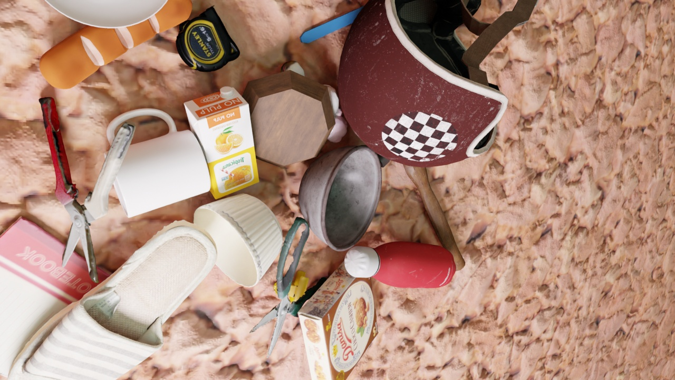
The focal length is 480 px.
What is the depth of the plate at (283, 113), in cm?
60.1
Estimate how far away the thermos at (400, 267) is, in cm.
75.1
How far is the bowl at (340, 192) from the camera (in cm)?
66.0
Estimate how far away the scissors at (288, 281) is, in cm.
66.2
